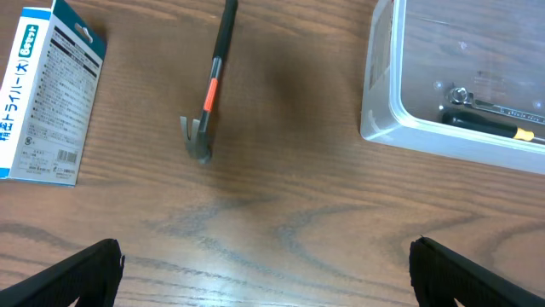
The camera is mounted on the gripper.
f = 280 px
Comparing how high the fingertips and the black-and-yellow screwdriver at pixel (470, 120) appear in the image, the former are lower.
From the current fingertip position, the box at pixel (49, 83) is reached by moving 18 cm to the left, 3 cm up and 15 cm forward.
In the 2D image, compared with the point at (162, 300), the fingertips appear higher.
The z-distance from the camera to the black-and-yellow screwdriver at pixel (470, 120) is 30 cm.
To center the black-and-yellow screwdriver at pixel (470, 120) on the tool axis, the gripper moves 22 cm to the right and 3 cm down.
